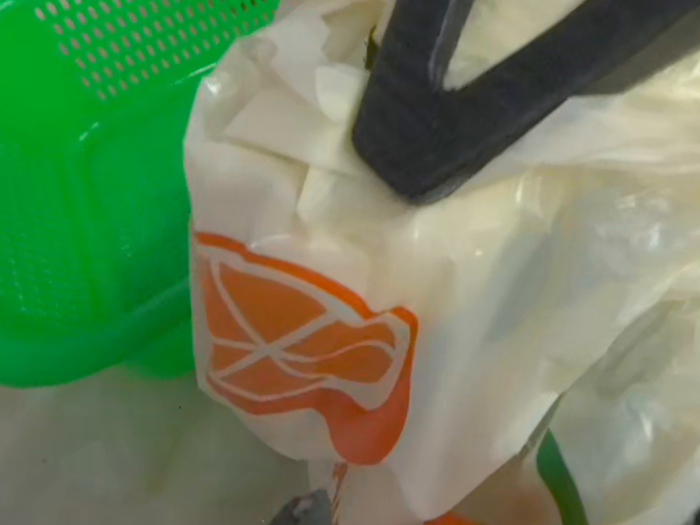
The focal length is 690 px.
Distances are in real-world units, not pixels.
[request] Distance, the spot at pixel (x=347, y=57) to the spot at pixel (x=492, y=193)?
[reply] 1.3 in
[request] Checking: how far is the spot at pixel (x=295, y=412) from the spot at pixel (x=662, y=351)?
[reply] 2.4 in
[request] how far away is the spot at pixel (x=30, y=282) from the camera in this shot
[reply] 14.9 in
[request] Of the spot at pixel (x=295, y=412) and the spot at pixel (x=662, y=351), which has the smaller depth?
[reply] the spot at pixel (x=662, y=351)
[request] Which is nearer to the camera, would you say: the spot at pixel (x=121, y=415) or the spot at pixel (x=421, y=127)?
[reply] the spot at pixel (x=421, y=127)
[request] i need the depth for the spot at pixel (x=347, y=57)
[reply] 4.5 in
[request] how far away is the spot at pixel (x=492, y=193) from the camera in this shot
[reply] 3.9 in
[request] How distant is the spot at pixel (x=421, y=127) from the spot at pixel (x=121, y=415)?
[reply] 13.2 in
